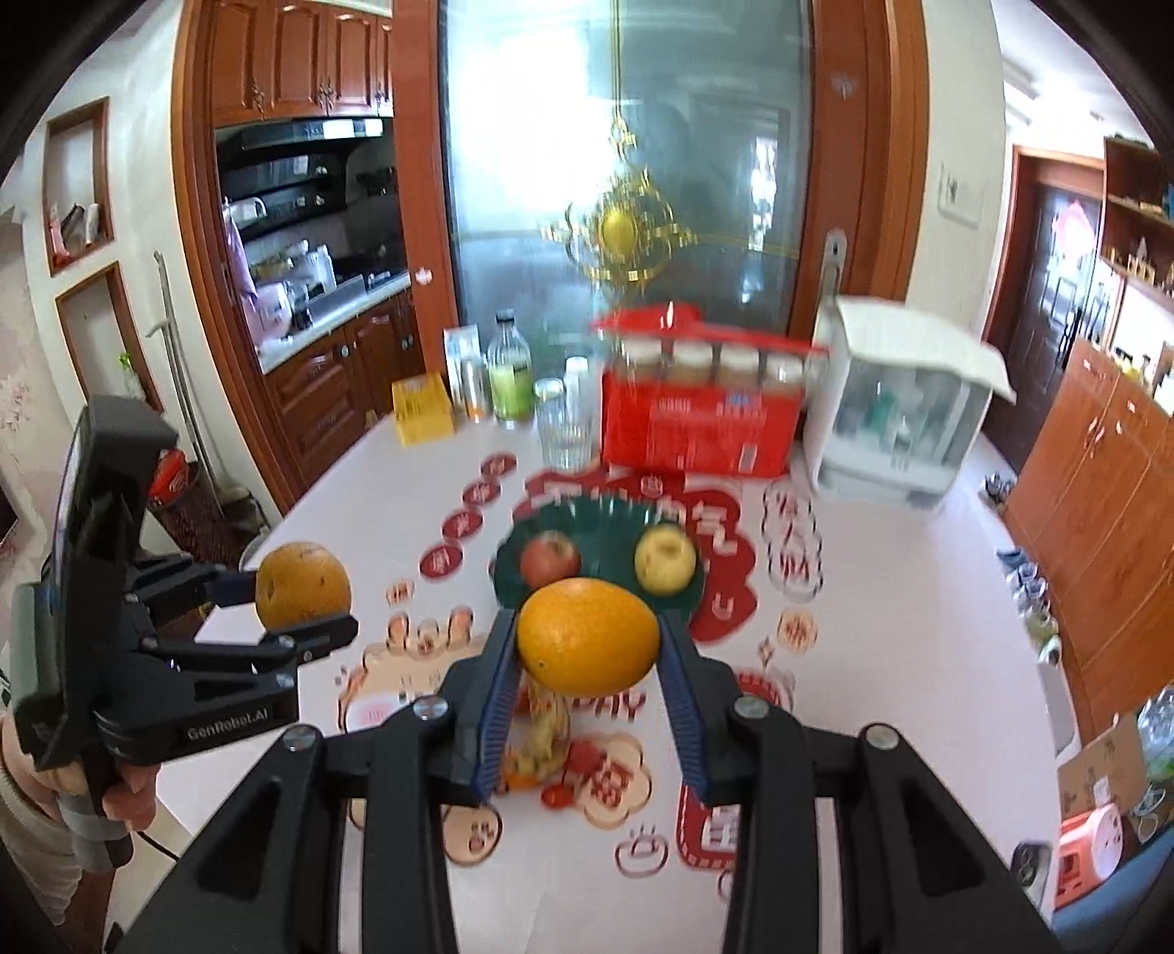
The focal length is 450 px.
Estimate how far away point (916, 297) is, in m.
0.523
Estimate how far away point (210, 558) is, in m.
1.102
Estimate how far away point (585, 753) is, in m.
0.365
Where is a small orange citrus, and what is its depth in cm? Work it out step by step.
Location: (588, 637)
Edges: (517, 637), (659, 637)
Size in pixels = 659 - 517 = 142 px
Physical size ≈ 3.5 cm
Depth = focal length · physical size / size in pixels = 450 · 3.5 / 142 = 11.1 cm
